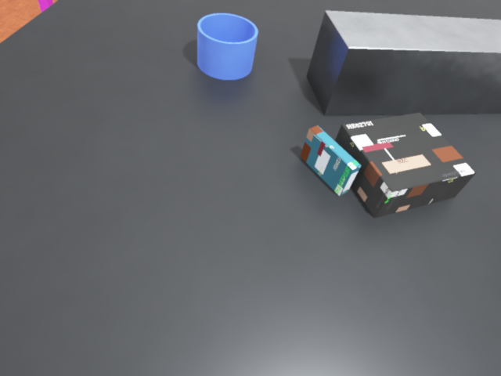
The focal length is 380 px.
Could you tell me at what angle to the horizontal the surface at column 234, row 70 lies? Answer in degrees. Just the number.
89
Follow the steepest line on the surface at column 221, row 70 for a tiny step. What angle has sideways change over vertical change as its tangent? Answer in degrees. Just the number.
1
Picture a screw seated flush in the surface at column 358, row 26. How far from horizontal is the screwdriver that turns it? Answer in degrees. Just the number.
90
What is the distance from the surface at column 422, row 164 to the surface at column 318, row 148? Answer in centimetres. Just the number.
9.3
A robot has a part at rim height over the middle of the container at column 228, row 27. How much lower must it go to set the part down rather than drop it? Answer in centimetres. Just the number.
4.4
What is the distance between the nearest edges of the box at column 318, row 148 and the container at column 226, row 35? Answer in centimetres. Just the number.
13.6
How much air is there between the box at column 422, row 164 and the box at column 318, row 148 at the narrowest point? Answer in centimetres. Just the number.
1.0
